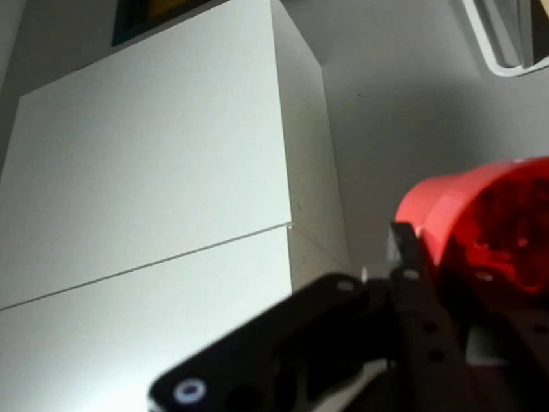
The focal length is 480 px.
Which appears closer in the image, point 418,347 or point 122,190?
point 418,347

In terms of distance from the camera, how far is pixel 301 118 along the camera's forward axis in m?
0.991

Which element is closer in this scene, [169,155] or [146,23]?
[169,155]

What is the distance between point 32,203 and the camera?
1090 mm

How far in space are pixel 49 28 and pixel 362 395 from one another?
1954 mm

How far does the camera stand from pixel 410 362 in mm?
84

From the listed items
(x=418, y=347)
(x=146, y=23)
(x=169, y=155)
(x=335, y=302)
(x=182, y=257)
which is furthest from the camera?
(x=146, y=23)

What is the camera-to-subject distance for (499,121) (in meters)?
1.041

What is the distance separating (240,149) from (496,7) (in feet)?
2.439

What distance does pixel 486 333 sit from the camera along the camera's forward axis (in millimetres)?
104

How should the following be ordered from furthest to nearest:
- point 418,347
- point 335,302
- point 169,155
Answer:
point 169,155
point 335,302
point 418,347

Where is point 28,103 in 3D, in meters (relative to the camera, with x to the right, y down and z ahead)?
(-0.610, -0.256, 1.268)

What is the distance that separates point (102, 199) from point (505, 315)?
975 millimetres

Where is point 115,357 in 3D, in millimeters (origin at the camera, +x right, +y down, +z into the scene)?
(-259, 249, 812)

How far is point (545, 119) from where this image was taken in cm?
99.6

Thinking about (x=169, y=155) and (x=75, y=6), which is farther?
(x=75, y=6)

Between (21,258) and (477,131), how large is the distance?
1014mm

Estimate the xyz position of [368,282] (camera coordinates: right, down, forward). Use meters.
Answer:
(0.026, 0.021, 0.129)

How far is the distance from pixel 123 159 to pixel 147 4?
2.833 feet

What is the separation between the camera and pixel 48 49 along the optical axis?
1.705 metres

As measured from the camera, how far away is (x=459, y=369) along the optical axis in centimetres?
8.1

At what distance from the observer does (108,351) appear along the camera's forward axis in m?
0.823

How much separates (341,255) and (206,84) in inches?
17.67
